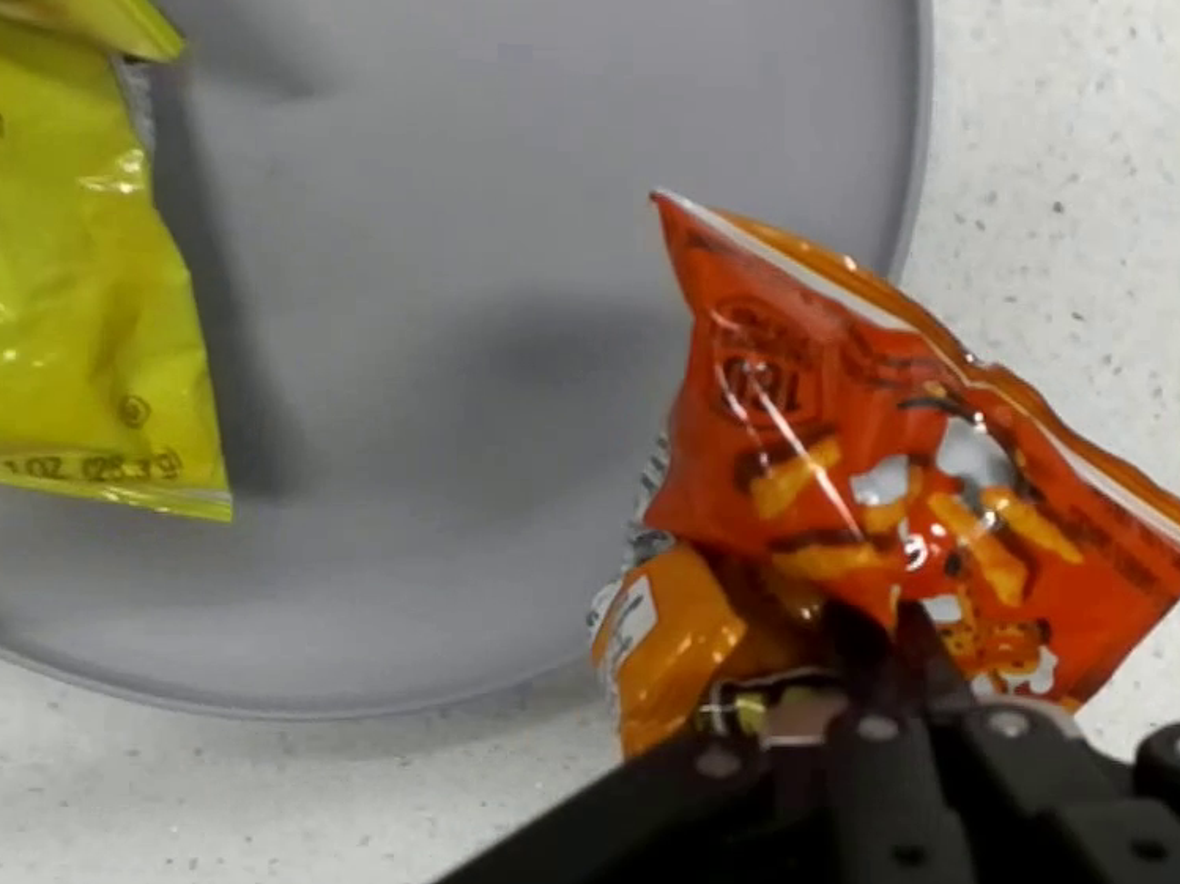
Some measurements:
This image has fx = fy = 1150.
> Is the breadth of the orange bag at column 872, row 470 smaller than 9 centimetres?
yes
> What is the maximum extent of the orange bag at column 872, row 470?
7.3 centimetres
> depth check: the plate vs the orange bag at column 872, row 470, which is farther
the plate
